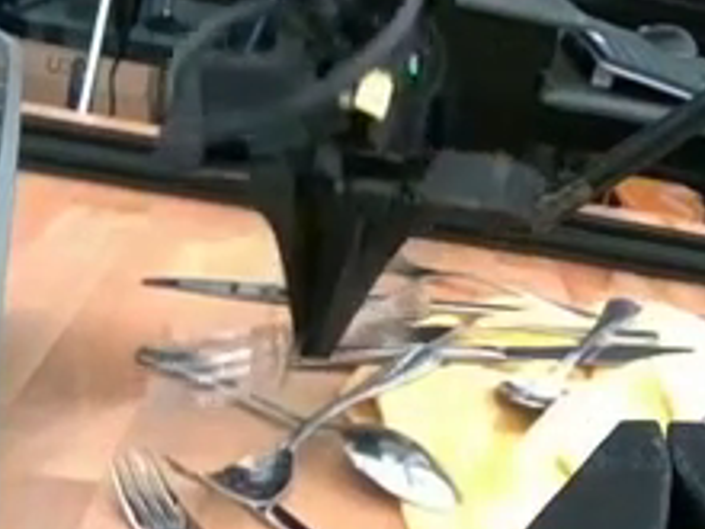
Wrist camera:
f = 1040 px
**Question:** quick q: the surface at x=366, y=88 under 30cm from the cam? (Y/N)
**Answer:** N

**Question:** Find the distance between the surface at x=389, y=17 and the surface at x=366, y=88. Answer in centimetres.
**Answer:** Looks like 2.9cm.

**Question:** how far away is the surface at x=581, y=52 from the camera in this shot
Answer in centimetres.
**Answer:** Approximately 125.4cm.

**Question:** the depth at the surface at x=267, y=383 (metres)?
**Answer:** Around 0.526m.

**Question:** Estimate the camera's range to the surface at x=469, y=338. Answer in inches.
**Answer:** The camera is 22.2in from the surface at x=469, y=338.

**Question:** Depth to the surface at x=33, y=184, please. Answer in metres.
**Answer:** About 0.780m.

